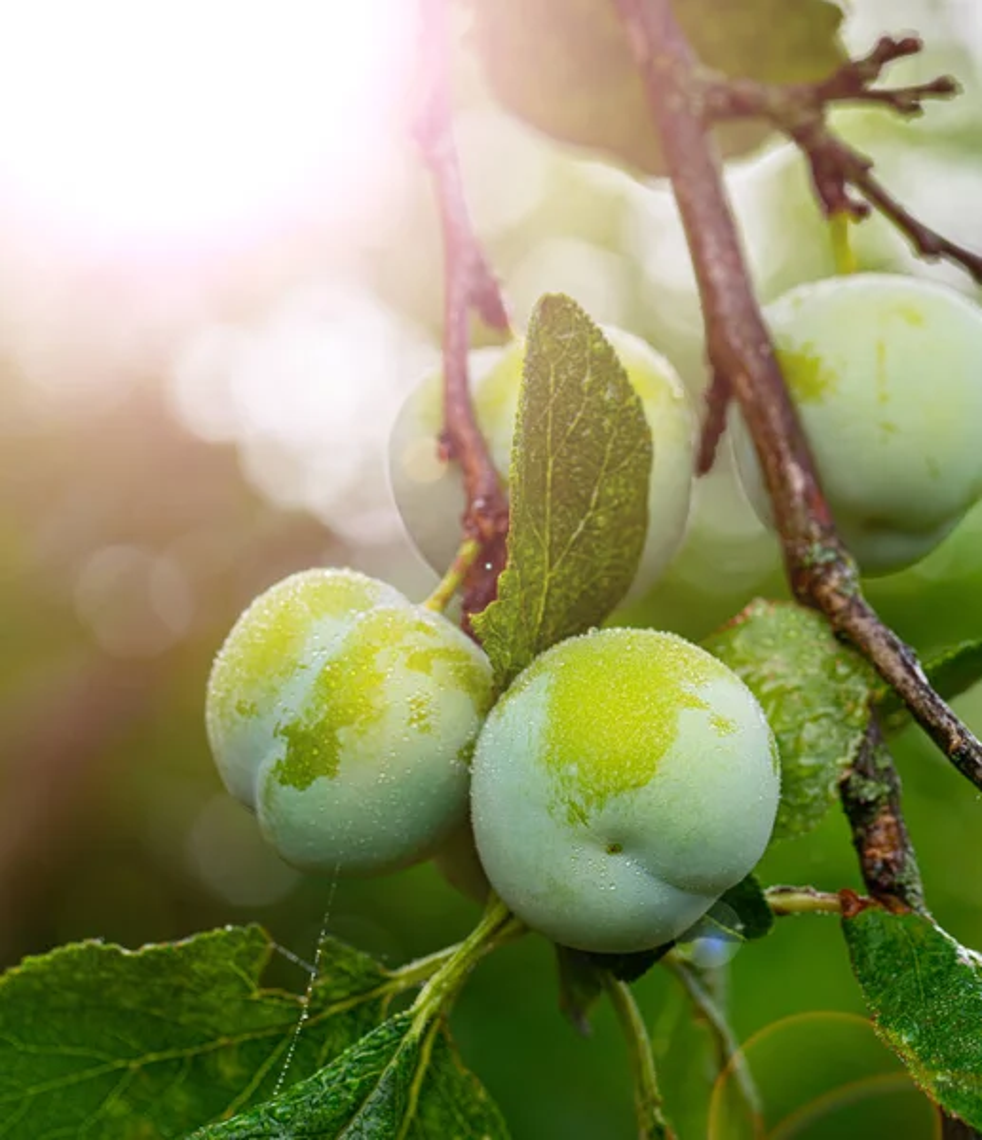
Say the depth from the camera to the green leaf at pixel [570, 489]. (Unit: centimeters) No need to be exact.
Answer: approx. 25 cm
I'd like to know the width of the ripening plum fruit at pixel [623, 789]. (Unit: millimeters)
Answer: approx. 39 mm
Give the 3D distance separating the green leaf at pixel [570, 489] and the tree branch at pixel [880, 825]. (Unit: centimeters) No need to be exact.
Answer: approx. 6 cm
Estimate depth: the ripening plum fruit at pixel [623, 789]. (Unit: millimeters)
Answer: approx. 233 mm
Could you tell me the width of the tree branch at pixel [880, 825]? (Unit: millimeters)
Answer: approx. 7 mm
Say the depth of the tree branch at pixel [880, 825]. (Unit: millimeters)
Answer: approx. 255 mm
